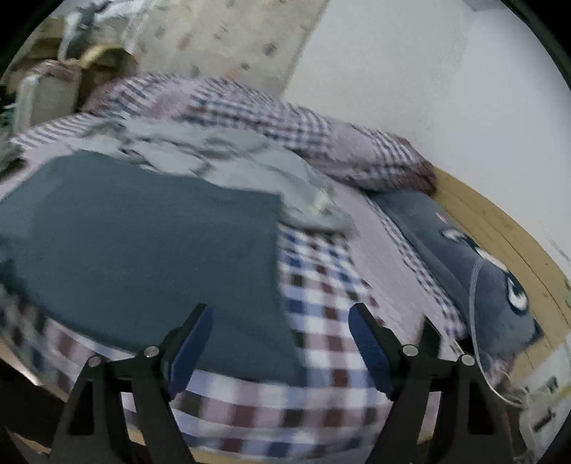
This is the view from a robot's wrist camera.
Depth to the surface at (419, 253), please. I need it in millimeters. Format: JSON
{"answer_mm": 687}
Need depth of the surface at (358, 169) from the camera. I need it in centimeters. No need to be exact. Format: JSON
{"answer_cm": 94}
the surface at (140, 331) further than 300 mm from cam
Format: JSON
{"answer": false}
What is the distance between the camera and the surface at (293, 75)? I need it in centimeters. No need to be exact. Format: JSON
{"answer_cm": 105}
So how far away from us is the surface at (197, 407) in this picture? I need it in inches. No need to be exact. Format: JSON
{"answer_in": 6}
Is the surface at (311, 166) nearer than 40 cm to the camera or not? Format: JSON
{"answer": false}
